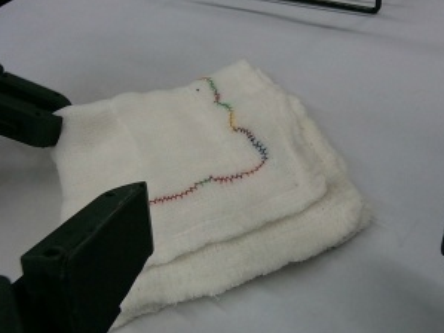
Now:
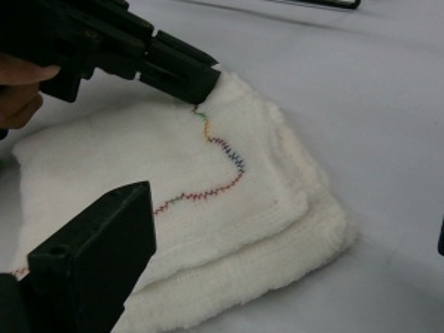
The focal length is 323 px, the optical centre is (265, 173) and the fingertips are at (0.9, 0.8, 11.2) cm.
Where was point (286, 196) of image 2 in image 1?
[306, 180]
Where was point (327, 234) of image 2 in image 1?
[344, 215]
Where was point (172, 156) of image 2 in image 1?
[201, 143]
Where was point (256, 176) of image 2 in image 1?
[278, 162]
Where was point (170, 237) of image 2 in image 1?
[198, 214]
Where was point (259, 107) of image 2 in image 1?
[281, 100]
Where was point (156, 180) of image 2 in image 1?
[186, 164]
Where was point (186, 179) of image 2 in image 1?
[213, 163]
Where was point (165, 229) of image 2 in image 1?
[194, 207]
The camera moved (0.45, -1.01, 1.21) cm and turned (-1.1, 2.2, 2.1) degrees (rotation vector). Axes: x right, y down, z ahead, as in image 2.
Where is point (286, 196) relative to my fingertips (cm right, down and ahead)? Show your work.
In image 1: (306, 180)
Lens distortion: small
Without the rotation = (306, 180) rotated by (1.1, -2.2, -2.1) degrees = (294, 173)
Shift in y = 173 − 196 = -23 px
Pixels from centre = 173 − 173 = 0 px
Depth = (focal length × move down − pixels from centre × move ahead) ÷ shift = (323 × (-1.01) − 0 × 1.21) ÷ (-23) = (-326.23 − 0) ÷ (-23) = -326.23 ÷ (-23) = 14.2 cm
Right of the camera = (x − centre x) × depth ÷ focal length = (286 − 265) × 14.2 ÷ 323 = 0.9 cm
Down from the camera = (y − centre y) × depth ÷ focal length = (196 − 173) × 14.2 ÷ 323 = 1.0 cm
Offset = (right, down, depth) − fingertips = (0.9, 1.0, 14.2) − (0.9, 0.8, 11.2) = (0.0, 0.2, 3.0) cm
Between the fingers? no
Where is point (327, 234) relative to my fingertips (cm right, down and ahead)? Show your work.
In image 1: (344, 215)
Lens distortion: small
Without the rotation = (344, 215) rotated by (1.1, -2.2, -2.1) degrees = (332, 206)
Shift in y = 206 − 234 = -28 px
Pixels from centre = 206 − 173 = 33 px
Depth = (focal length × move down − pixels from centre × move ahead) ÷ shift = (323 × (-1.01) − 33 × 1.21) ÷ (-28) = (-326.23 − 39.93) ÷ (-28) = -366.16 ÷ (-28) = 13.1 cm
Right of the camera = (x − centre x) × depth ÷ focal length = (327 − 265) × 13.1 ÷ 323 = 2.5 cm
Down from the camera = (y − centre y) × depth ÷ focal length = (234 − 173) × 13.1 ÷ 323 = 2.5 cm
Offset = (right, down, depth) − fingertips = (2.5, 2.5, 13.1) − (0.9, 0.8, 11.2) = (1.6, 1.7, 1.9) cm
Between the fingers? no
